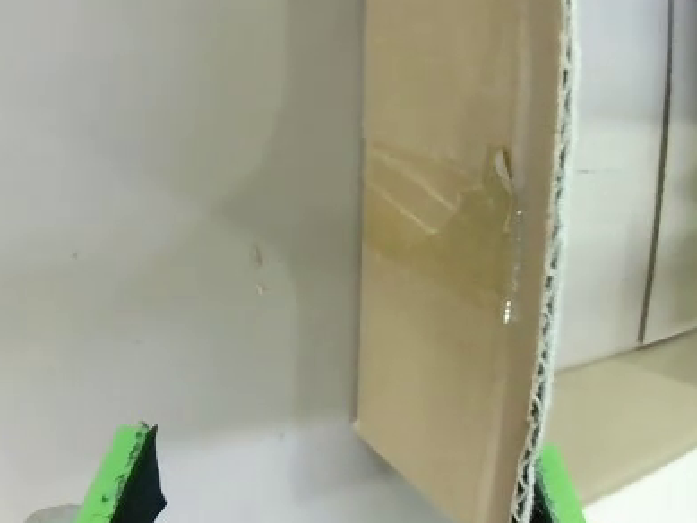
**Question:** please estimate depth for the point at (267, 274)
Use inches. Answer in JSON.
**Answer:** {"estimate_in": 11.1}

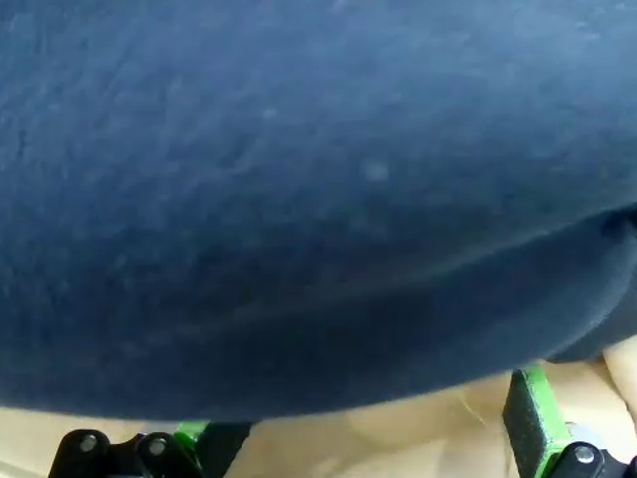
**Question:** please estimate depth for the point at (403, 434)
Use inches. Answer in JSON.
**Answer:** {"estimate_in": 8.9}

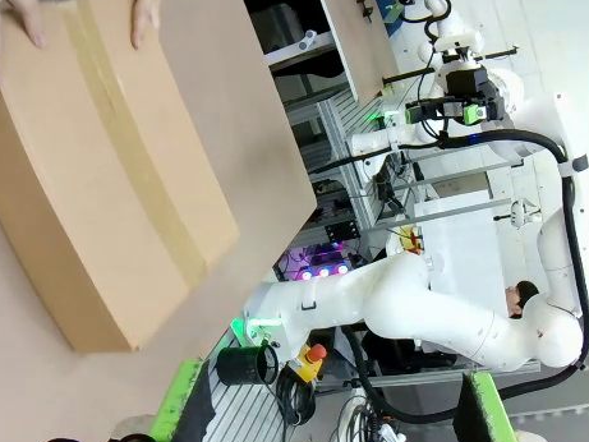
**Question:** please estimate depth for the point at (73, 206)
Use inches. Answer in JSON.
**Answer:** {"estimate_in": 16.1}

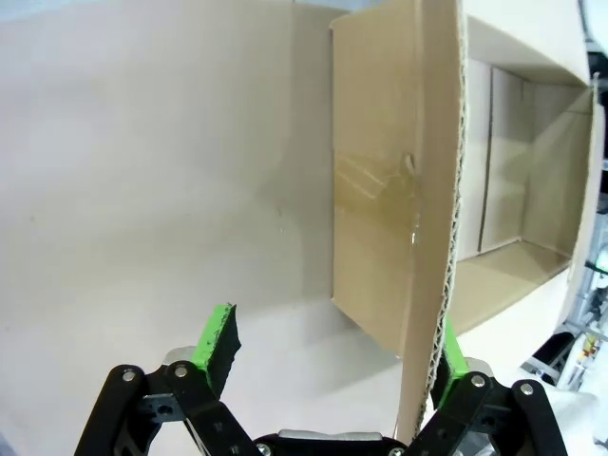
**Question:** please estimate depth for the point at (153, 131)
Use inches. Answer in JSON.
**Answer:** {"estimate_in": 8.5}

